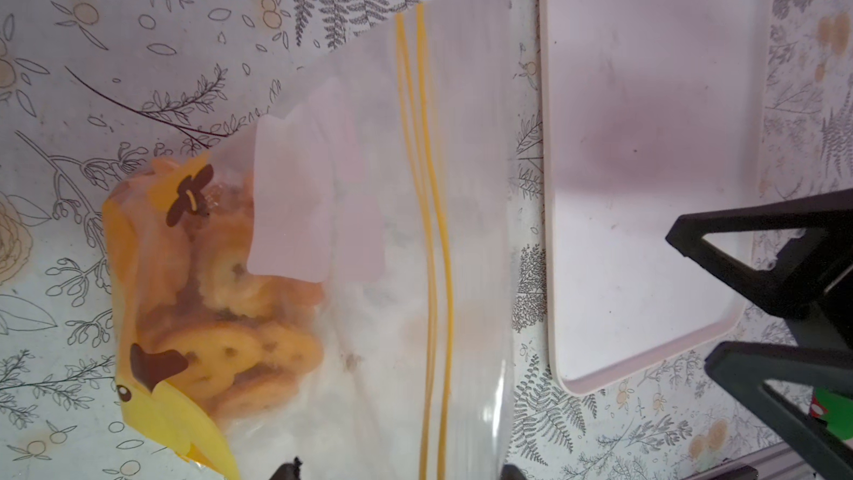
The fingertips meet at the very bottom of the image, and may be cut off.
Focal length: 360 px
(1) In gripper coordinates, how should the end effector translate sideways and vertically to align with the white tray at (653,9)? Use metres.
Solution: To center the white tray at (653,9) on the tool axis, the gripper moves 0.200 m right and 0.133 m up.
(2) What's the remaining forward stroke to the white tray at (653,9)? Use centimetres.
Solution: That'd be 28.1 cm.
